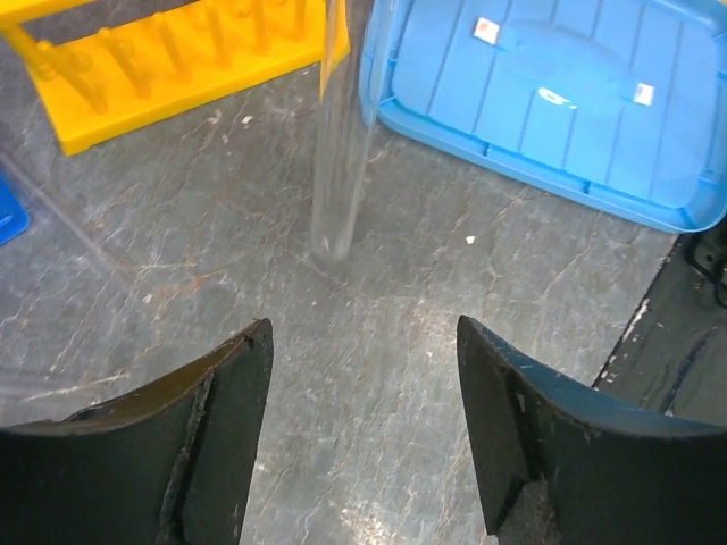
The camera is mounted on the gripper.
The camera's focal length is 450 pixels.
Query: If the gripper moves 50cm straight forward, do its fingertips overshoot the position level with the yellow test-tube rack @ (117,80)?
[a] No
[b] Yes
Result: [b]
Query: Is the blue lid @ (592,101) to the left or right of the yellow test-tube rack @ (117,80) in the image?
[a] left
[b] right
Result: [b]
